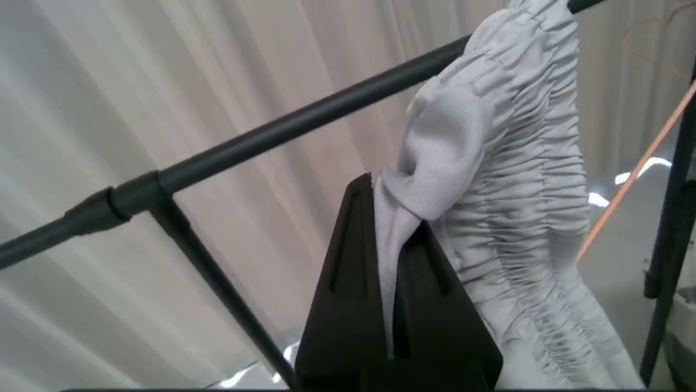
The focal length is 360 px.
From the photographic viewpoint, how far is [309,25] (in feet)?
2.975

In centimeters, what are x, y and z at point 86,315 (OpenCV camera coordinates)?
(-82.7, 37.2, 109.6)

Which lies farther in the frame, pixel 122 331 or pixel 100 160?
pixel 122 331

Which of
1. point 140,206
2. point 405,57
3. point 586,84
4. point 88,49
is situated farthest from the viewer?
point 586,84

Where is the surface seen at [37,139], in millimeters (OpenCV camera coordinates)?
(-766, -142, 854)

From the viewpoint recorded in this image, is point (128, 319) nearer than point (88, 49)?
No

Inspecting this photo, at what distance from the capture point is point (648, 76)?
1316mm

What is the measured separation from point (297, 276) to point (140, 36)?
0.872 metres

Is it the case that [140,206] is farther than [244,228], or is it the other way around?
[244,228]

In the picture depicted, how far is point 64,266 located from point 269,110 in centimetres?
76.3

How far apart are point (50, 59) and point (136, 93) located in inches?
7.03

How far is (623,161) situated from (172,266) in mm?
1837

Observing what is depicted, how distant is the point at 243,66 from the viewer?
0.913 meters

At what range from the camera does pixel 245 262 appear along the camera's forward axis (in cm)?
122.0

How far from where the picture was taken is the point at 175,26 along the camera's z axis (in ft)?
2.736

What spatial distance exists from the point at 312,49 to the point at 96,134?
59.9cm

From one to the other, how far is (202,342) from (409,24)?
1287 mm

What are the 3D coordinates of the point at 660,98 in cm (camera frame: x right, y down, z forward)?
(124.0, -39.3, 139.1)

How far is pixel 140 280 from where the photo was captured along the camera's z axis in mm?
1101

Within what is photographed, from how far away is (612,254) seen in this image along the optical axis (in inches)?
52.41

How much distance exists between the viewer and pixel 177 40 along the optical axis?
84.8 centimetres

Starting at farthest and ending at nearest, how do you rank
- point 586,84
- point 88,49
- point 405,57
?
point 586,84
point 405,57
point 88,49

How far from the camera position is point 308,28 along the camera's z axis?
0.910 m
